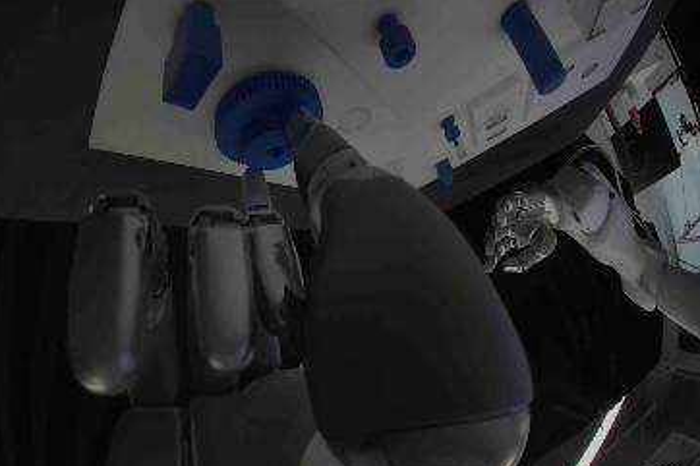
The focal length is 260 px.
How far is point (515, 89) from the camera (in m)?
0.179
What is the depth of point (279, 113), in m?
0.131
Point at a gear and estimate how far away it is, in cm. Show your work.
Location: (252, 116)
Edges: (234, 160), (296, 74)
Apparent size = √((296 − 234)² + (160 − 74)²) = 106 px
True size ≈ 5.4 cm
Depth = focal length × true size / apparent size = 260 × 5.4 / 106 = 13.2 cm
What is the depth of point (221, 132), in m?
0.129
